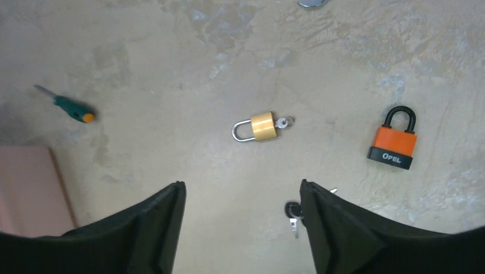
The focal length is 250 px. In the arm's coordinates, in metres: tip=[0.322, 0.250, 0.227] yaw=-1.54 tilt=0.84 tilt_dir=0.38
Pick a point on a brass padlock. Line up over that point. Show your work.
Brass padlock: pixel (263, 124)
Spot straight below the gripper: (298, 154)
Offset right in the image: about -0.045 m
Offset up in the image: about 0.041 m
Image right, in the arm's axes = (cos(yaw), sin(yaw)) = (cos(-1.54), sin(-1.54)) = (0.031, -1.000)
Image up, in the arm's axes = (-sin(yaw), cos(yaw)) = (1.000, 0.031)
Move = offset right * image right + offset up * image up = -0.045 * (0.031, -1.000) + 0.041 * (1.000, 0.031) = (0.040, 0.046) m
Goal = tip + move = (0.322, 0.250) + (0.040, 0.046) = (0.362, 0.296) m
Length of the move = sqrt(0.040^2 + 0.046^2) = 0.061 m
Lined up before moving (within 0.02 m)? 0.061 >= 0.02, so no
